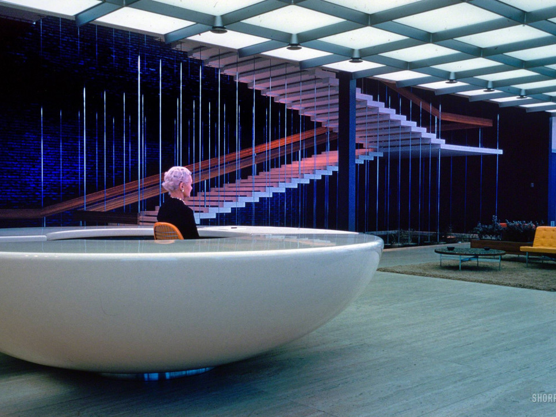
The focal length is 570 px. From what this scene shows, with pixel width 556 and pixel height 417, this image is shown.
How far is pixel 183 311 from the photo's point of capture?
246 cm

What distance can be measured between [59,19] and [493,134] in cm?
1171

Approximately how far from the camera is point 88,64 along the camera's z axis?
10339 mm

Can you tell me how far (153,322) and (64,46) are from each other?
899cm

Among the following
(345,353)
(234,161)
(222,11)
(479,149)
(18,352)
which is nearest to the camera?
(18,352)

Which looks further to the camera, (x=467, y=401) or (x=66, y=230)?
(x=66, y=230)

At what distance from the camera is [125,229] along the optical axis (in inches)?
177

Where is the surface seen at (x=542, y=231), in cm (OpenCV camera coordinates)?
(436, 38, 943)

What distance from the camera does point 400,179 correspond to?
1468cm

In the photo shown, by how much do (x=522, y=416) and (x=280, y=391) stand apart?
116 cm

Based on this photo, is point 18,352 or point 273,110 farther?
point 273,110

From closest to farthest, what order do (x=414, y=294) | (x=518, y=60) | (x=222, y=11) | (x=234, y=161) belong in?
(x=414, y=294) < (x=222, y=11) < (x=518, y=60) < (x=234, y=161)

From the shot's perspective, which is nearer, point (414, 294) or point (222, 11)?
point (414, 294)

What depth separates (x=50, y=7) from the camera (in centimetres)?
736

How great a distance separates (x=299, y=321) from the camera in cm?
285

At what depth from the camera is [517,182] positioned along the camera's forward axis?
16169 mm

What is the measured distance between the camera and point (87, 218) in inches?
369

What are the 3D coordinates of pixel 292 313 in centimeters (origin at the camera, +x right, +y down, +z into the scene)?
(7, 51, 275)

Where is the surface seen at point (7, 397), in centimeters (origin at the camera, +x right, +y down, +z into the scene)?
(-133, 93, 277)

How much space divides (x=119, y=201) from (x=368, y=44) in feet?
17.4

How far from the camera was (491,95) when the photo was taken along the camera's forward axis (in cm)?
1338

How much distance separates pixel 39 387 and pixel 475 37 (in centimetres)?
785

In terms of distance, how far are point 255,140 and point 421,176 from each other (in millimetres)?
5225
